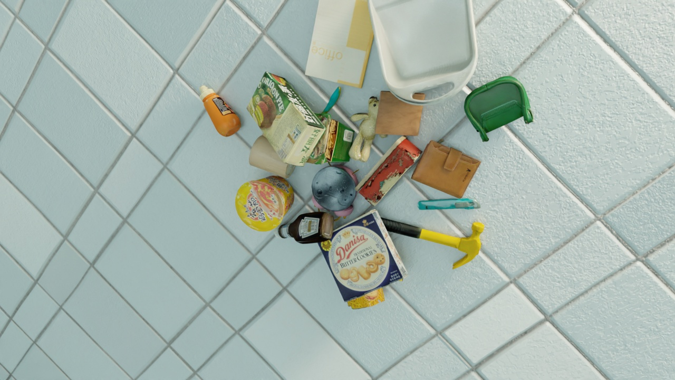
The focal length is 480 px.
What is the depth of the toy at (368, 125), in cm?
114.8
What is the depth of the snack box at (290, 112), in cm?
115.6
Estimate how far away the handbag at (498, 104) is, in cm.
105.6
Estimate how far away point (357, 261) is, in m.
1.20
